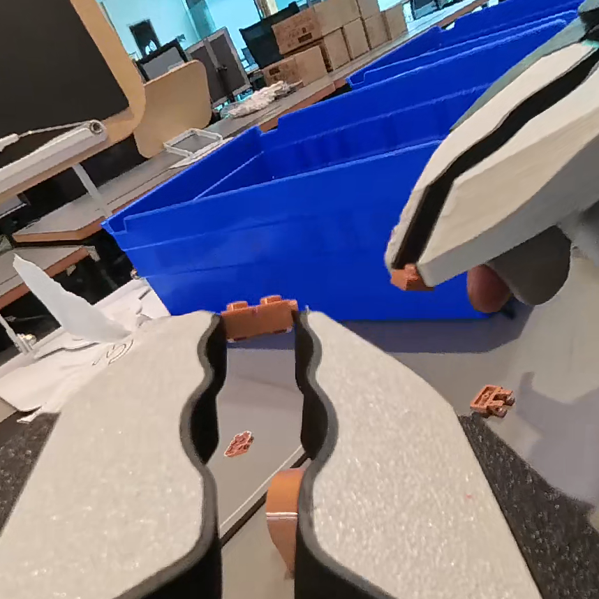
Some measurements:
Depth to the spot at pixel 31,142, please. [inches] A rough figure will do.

Roughly 21 inches.

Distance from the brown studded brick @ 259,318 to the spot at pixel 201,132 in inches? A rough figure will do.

I'd say 81 inches.

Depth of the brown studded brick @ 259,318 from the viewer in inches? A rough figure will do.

5 inches or so.

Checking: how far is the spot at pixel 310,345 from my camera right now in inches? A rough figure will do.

Roughly 4 inches.

